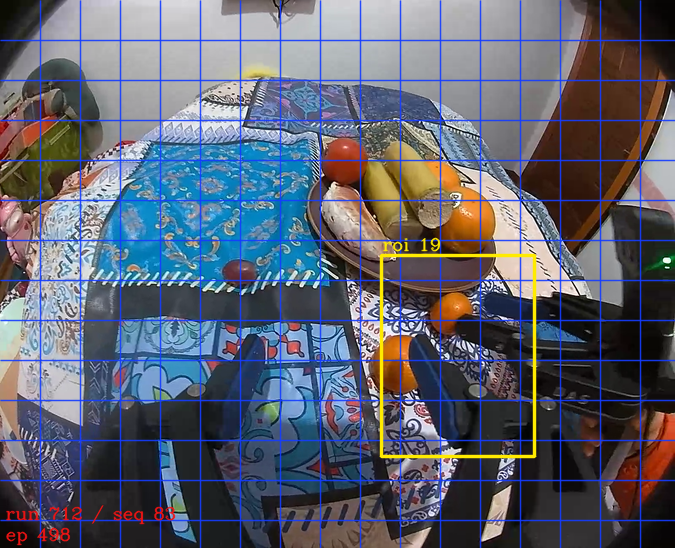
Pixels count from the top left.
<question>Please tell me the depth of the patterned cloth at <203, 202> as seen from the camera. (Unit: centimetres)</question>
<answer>Around 21.9 centimeters.</answer>
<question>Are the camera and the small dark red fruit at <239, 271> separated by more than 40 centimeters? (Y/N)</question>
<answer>N.</answer>
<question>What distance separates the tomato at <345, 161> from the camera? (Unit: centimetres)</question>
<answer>Around 24.0 centimeters.</answer>
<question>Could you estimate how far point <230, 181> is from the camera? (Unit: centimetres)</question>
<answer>Around 25.2 centimeters.</answer>
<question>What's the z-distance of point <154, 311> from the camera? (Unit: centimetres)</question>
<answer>Around 15.4 centimeters.</answer>
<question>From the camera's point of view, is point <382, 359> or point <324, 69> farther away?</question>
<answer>Point <324, 69>.</answer>
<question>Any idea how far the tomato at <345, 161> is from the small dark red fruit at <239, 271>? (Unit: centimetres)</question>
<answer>Around 14.6 centimeters.</answer>
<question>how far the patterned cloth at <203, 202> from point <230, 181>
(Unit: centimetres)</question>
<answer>Around 4.8 centimeters.</answer>
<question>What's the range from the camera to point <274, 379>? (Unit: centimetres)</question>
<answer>Around 14.8 centimeters.</answer>
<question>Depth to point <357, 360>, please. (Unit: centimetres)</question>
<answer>Around 16.6 centimeters.</answer>
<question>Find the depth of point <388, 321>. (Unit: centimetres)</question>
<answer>Around 18.9 centimeters.</answer>
